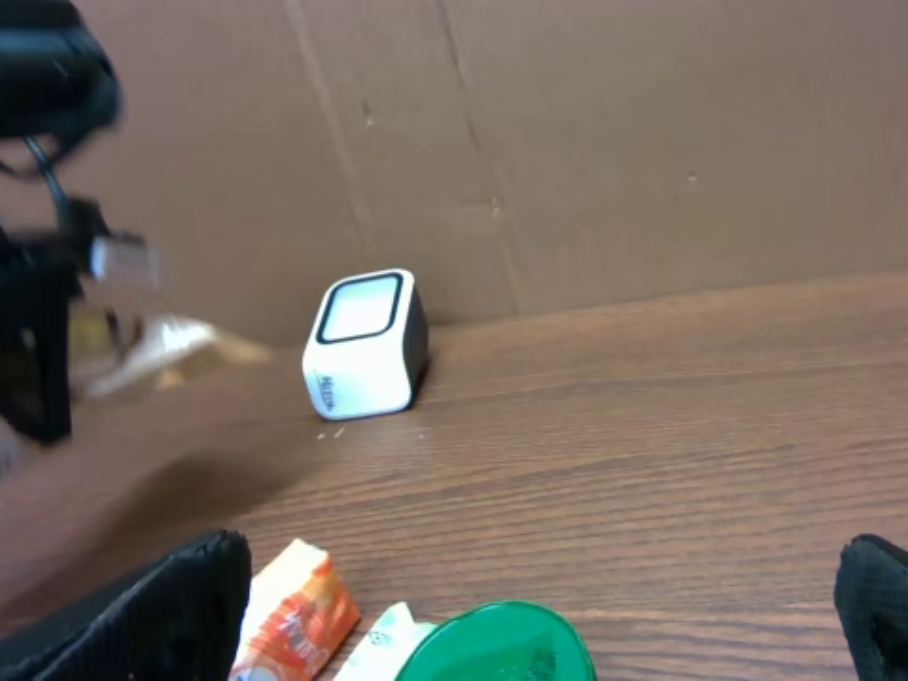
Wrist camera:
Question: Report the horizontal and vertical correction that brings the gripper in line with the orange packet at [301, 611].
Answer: Shift 11.7 centimeters left and 16.7 centimeters down.

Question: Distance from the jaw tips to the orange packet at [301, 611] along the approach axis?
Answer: 13.7 centimeters more.

